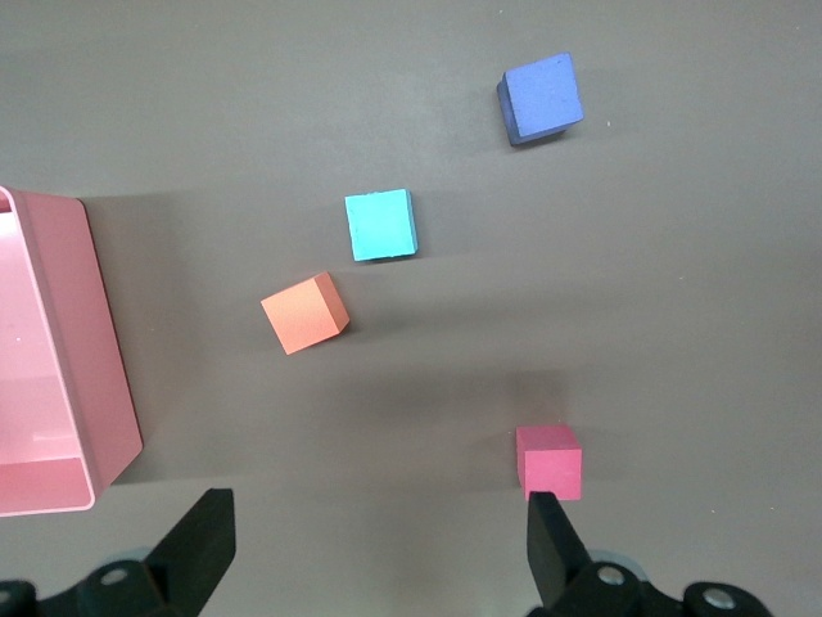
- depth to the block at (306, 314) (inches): 19.1
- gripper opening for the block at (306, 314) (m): 0.073
